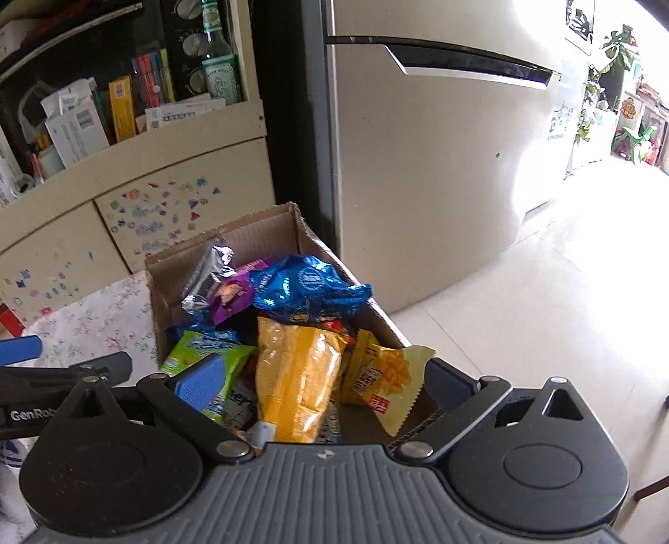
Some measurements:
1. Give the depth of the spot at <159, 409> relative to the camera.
about 3 in
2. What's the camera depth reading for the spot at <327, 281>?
about 9 in
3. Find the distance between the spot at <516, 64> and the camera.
about 15 in
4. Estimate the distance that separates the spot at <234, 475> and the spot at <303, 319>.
about 7 in
